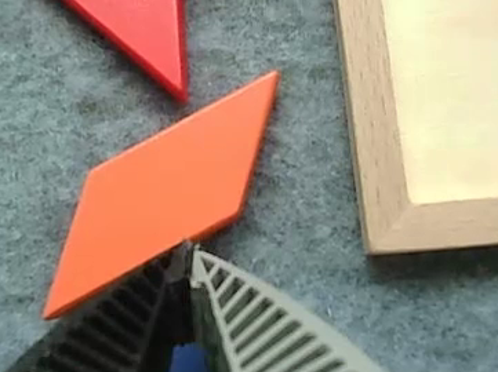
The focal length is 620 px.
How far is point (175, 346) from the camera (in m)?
0.122
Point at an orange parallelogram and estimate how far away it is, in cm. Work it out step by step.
Position in the image: (175, 188)
Edges: (134, 146), (185, 239)
Span in the image = sqrt((185 - 134)^2 + (239 - 146)^2) = 106 px
Actual span ≈ 2.4 cm
Depth = focal length * actual span / span in the image = 620 * 2.4 / 106 = 14.0 cm
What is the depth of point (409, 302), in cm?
13.7
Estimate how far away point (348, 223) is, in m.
0.142
